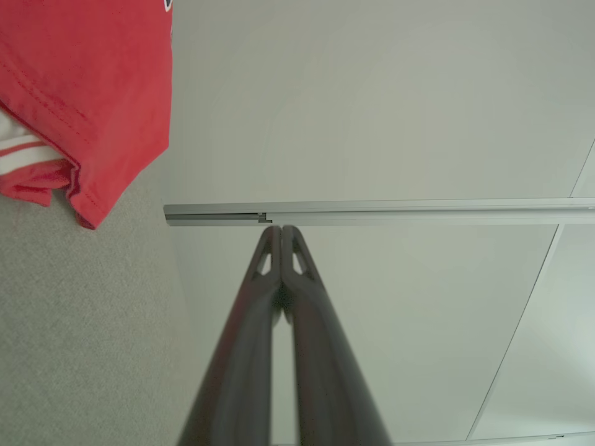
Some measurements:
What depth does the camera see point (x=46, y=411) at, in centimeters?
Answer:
18.1 cm
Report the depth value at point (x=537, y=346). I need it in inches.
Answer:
37.2 in
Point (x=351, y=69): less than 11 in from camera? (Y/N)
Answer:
N
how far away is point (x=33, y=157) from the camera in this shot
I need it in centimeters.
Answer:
15.2 cm
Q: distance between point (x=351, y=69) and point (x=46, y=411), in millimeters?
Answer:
638 mm
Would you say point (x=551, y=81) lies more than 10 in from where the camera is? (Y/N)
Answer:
Y
